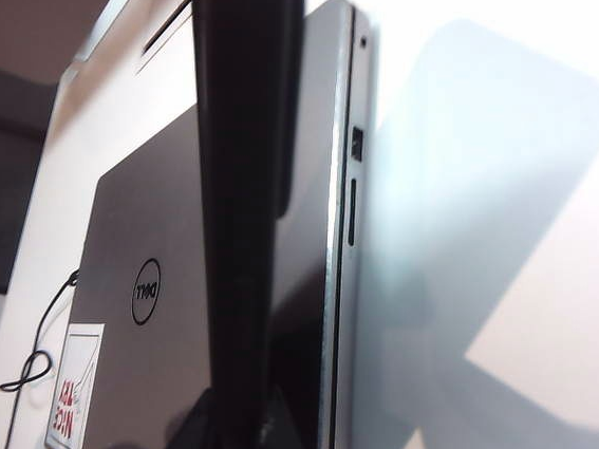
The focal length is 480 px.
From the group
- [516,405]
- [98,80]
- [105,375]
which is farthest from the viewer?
[98,80]

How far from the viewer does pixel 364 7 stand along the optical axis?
0.718 ft

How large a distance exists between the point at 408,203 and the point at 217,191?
0.400 ft

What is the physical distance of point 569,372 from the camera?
4.64 inches

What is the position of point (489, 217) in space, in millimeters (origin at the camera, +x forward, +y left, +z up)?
(144, -56, 2)

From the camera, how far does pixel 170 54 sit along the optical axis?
1.410 ft

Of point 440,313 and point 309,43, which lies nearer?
point 440,313

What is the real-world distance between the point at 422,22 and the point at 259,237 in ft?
0.512

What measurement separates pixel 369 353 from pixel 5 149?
2681 millimetres

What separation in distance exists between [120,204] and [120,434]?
0.562 ft

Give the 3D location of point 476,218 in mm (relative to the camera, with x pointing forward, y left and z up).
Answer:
(148, -54, 2)

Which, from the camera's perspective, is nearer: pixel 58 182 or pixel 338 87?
pixel 338 87

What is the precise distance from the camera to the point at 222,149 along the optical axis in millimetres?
57

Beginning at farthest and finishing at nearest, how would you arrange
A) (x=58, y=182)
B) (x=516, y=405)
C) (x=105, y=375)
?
(x=58, y=182)
(x=105, y=375)
(x=516, y=405)

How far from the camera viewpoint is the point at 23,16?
64.1 centimetres

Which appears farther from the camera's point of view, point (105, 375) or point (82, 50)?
point (82, 50)

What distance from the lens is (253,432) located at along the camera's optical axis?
84 mm

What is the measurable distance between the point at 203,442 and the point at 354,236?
0.109 metres

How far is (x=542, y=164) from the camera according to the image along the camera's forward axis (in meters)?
0.135

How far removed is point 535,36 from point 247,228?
129mm

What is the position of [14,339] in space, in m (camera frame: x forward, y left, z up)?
(0.676, 0.403, -0.163)

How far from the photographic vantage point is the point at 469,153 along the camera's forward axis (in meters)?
0.156

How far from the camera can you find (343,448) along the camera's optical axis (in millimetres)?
159
